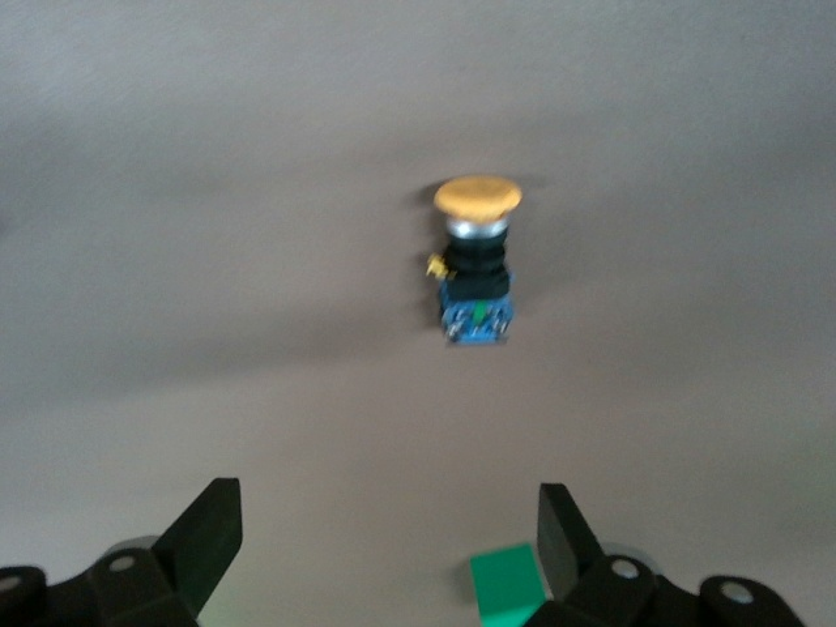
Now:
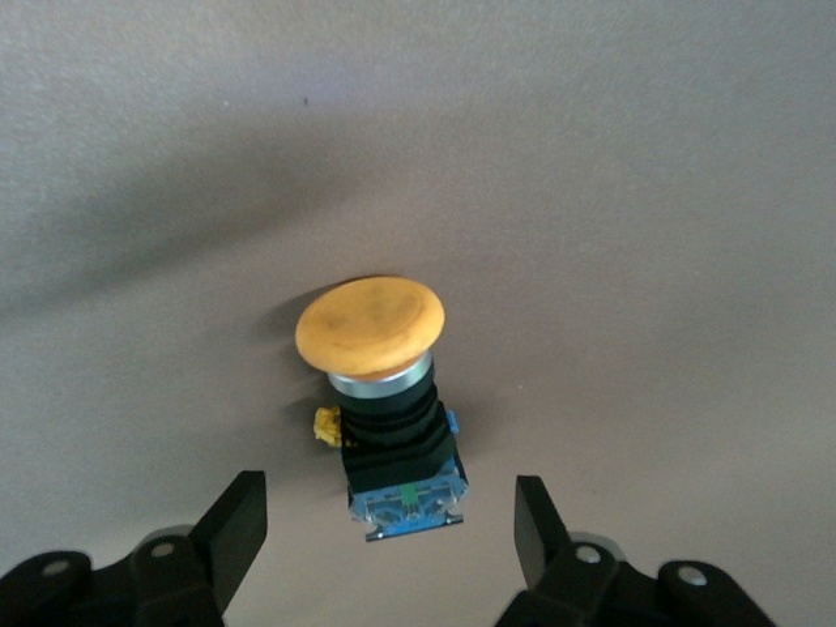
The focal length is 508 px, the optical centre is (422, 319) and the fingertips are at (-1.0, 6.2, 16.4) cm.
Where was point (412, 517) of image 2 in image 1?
[477, 331]
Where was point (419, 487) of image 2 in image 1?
[486, 307]
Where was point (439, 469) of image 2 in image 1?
[500, 296]
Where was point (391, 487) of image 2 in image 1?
[471, 302]
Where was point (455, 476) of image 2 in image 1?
[507, 304]
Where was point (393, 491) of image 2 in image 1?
[471, 306]
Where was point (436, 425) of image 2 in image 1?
[502, 269]
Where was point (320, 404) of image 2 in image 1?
[433, 252]
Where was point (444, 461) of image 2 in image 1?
[503, 294]
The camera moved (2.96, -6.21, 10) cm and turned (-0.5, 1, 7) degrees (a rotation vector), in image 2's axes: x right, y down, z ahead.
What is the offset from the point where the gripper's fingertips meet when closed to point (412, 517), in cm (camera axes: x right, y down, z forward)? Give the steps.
Match in image 1: (477, 331)
Lens distortion: small
With the camera's turn undone = (477, 331) rotated by (0.5, -1, -7) degrees = (469, 320)
Shift in y = 320 - 517 = -197 px
Pixels from centre = 320 - 319 = 1 px
Depth = (focal length * move down - pixels from centre * move ahead) / shift = (508 * (-6.21) - 1 * 10) / (-197) = (-3154.68 - 10) / (-197) = -3164.68 / (-197) = 16.1 cm
Right of the camera = (x - centre x) * depth / focal length = (412 - 422) * 16.1 / 508 = -0.3 cm
Down from the camera = (y - centre y) * depth / focal length = (517 - 319) * 16.1 / 508 = 6.3 cm
From the fingertips = (right, down, depth) - fingertips = (-0.3, 6.3, 16.1) - (-1.0, 6.2, 16.4) = (0.7, 0.1, -0.3) cm
Between the fingers? yes
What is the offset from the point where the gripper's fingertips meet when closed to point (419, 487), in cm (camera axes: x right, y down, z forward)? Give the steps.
Match in image 1: (486, 307)
Lens distortion: small
With the camera's turn undone = (486, 307) rotated by (0.5, -1, -7) degrees = (475, 295)
Shift in y = 295 - 487 = -192 px
Pixels from centre = 295 - 319 = -24 px
Depth = (focal length * move down - pixels from centre * move ahead) / shift = (508 * (-6.21) - (-24) * 10) / (-192) = (-3154.68 - (-240)) / (-192) = -2914.68 / (-192) = 15.2 cm
Right of the camera = (x - centre x) * depth / focal length = (419 - 422) * 15.2 / 508 = -0.1 cm
Down from the camera = (y - centre y) * depth / focal length = (487 - 319) * 15.2 / 508 = 5.0 cm
From the fingertips = (right, down, depth) - fingertips = (-0.1, 5.0, 15.2) - (-1.0, 6.2, 16.4) = (0.9, -1.2, -1.2) cm
Between the fingers? maybe
